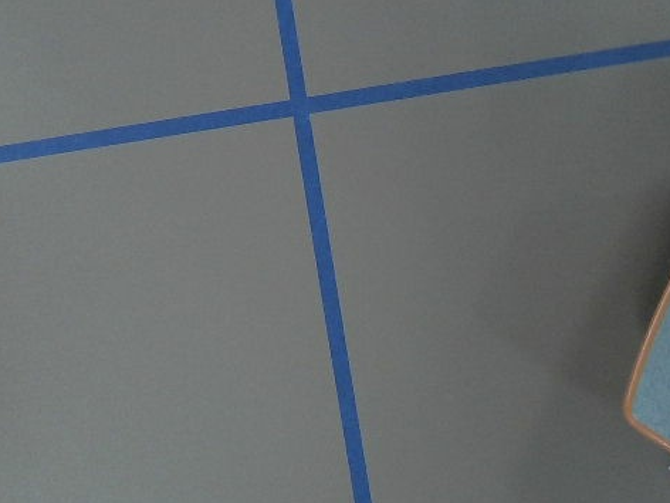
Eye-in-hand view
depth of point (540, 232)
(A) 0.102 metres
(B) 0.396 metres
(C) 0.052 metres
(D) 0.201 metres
(B)
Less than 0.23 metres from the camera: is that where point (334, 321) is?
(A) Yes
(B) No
(B)
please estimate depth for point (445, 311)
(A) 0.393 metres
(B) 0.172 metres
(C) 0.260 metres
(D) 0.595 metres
(A)
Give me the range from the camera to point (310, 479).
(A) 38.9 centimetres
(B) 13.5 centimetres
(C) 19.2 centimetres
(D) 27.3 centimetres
(A)
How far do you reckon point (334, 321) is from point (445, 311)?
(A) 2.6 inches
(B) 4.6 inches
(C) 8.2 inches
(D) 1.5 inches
(A)
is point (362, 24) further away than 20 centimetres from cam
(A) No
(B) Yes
(B)
